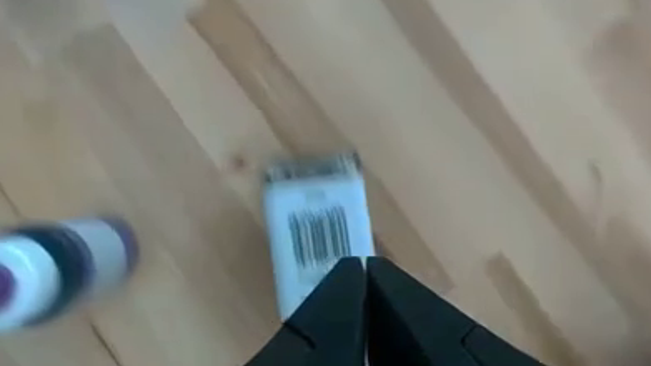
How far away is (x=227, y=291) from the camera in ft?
0.868

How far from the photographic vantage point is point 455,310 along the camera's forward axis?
80mm

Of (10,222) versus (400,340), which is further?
(10,222)

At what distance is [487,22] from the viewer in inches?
10.71

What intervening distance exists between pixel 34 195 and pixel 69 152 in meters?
0.027

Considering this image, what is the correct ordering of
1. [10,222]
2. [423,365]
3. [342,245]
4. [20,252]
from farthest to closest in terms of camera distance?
[10,222] → [342,245] → [20,252] → [423,365]

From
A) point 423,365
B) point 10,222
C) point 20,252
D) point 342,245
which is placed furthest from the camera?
point 10,222

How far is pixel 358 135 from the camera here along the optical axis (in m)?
0.268

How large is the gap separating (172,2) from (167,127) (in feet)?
0.200

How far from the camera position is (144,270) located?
263 mm

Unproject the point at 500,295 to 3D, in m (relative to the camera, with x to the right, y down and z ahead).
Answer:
(0.088, 0.056, 0.271)

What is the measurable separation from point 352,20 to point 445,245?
0.395ft

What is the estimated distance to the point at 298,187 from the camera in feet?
0.732

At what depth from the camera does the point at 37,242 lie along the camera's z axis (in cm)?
17.9

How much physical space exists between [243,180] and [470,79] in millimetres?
123

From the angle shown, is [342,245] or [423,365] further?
[342,245]

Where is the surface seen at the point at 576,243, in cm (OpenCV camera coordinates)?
(12.7, 3.1, 27.3)

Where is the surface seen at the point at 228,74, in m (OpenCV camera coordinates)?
(-0.047, -0.053, 0.266)

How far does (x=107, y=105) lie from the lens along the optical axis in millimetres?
263

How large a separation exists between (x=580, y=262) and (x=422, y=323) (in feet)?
0.756

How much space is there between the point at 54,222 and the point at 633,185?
0.948 feet

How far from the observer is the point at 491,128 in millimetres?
272

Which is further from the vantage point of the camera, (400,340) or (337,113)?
(337,113)
